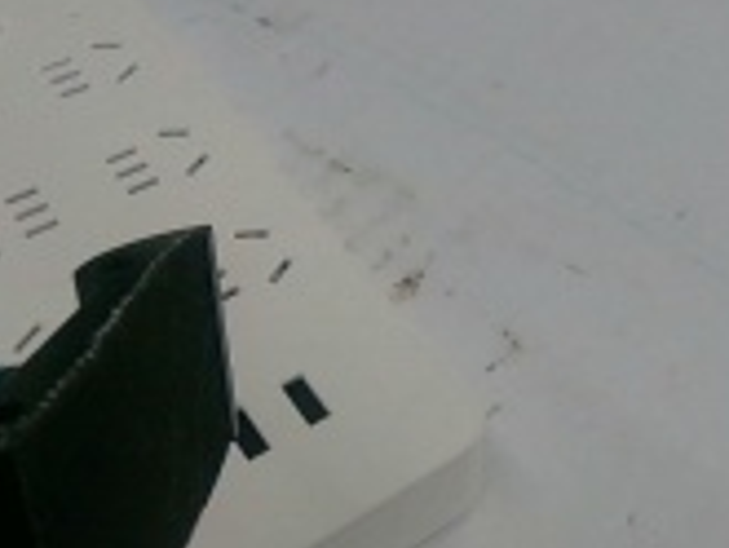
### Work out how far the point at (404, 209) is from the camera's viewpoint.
The camera is 11 inches from the point at (404, 209).

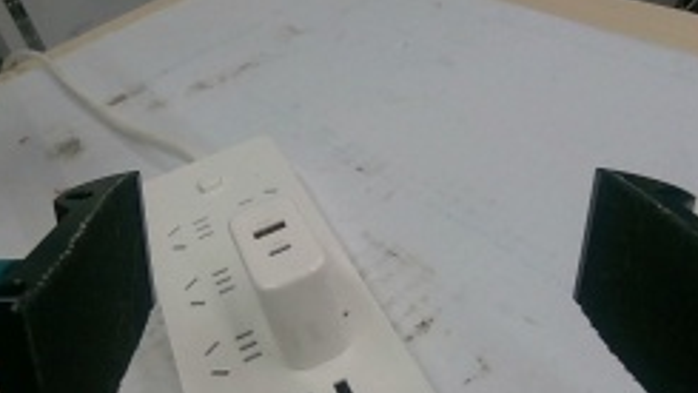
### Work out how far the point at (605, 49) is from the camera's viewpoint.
The camera is 17 inches from the point at (605, 49).

